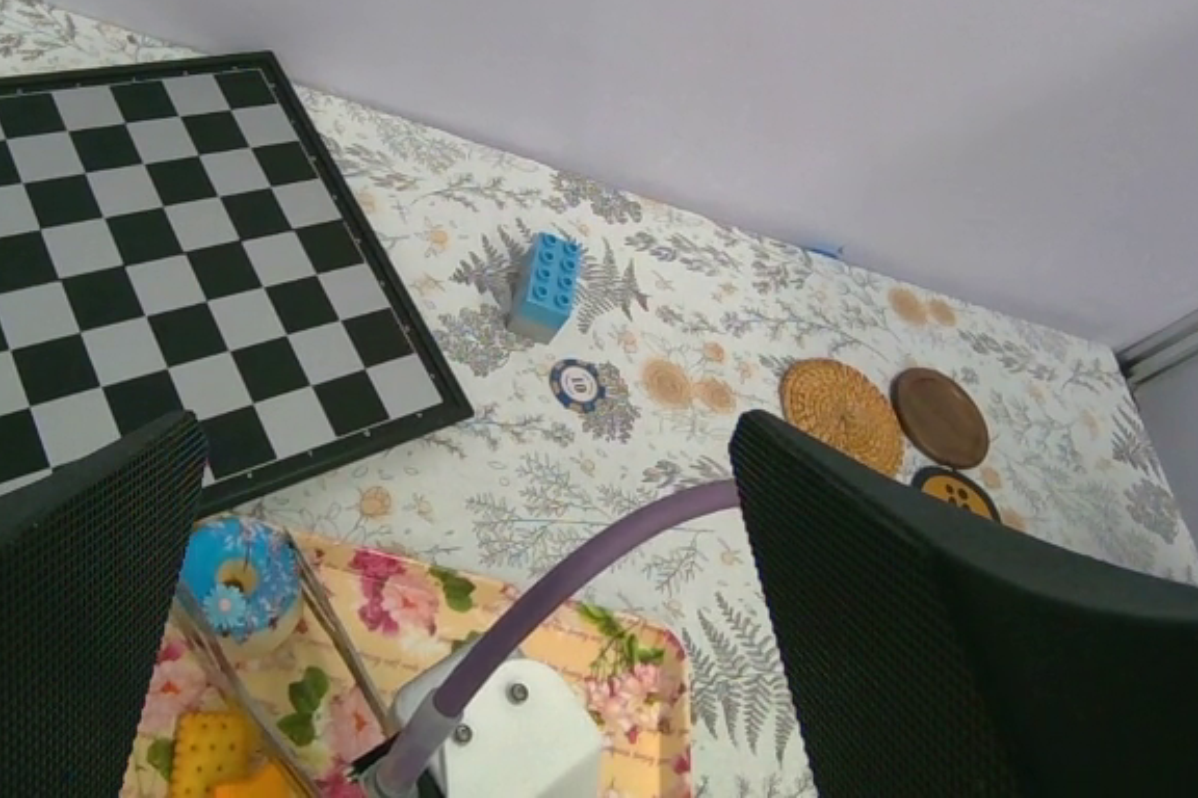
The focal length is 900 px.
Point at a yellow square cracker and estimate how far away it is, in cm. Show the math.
Pixel: (213, 734)
Edge pixels: (175, 754), (252, 754)
Apparent size = 252 - 175 = 77 px
Physical size ≈ 3.4 cm
Distance = focal length × physical size / apparent size = 900 × 3.4 / 77 = 39.7 cm
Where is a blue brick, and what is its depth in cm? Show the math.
Pixel: (543, 298)
Edge pixels: (531, 335), (563, 240)
Apparent size = √((563 - 531)² + (335 - 240)²) = 100 px
Physical size ≈ 7.1 cm
Distance = focal length × physical size / apparent size = 900 × 7.1 / 100 = 63.9 cm
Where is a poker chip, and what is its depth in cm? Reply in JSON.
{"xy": [575, 381], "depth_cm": 61.0}
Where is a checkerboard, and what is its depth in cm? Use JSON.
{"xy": [80, 252], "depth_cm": 50.9}
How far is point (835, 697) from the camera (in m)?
0.11
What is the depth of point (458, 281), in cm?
62.3
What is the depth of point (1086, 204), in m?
0.73
